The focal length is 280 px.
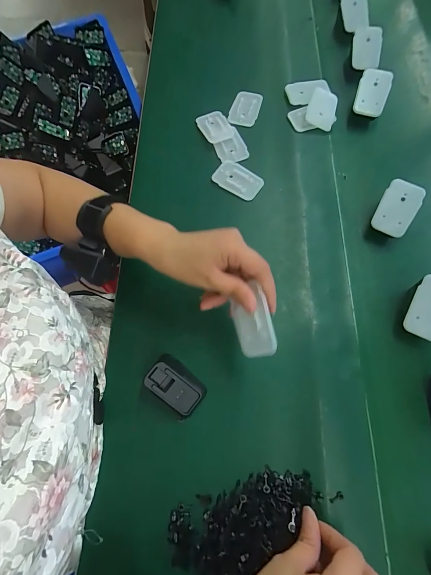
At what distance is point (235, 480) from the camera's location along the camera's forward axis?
293 mm

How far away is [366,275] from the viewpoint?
35.7cm

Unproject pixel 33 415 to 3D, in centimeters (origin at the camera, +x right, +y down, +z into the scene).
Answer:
(-11.5, 8.1, 17.6)

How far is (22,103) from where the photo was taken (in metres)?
0.61

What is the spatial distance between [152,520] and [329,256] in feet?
1.16

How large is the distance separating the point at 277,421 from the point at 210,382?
9.0 centimetres

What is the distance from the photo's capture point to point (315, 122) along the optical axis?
0.41 meters

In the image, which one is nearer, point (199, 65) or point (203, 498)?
point (203, 498)

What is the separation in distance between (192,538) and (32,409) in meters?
0.22

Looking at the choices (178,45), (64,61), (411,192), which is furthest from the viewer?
(178,45)

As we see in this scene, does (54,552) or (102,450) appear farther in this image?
(102,450)

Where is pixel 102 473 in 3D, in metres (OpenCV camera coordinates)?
(-0.121, 0.199, 0.299)

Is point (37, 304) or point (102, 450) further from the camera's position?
point (102, 450)

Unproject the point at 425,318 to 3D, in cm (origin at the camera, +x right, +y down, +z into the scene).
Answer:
(23.2, 3.5, 30.9)

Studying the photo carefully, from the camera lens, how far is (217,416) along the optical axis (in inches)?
13.20

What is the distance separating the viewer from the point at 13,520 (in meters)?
0.15

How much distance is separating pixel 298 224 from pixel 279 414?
23.9 centimetres

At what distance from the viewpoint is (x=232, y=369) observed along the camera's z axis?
35.4 cm

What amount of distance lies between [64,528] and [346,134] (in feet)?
1.79

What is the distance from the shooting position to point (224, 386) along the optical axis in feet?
1.15

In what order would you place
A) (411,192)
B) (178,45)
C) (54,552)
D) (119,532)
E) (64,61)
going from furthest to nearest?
(178,45) > (64,61) > (411,192) > (119,532) > (54,552)

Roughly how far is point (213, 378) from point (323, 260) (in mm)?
204

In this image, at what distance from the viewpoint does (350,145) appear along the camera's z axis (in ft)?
1.38
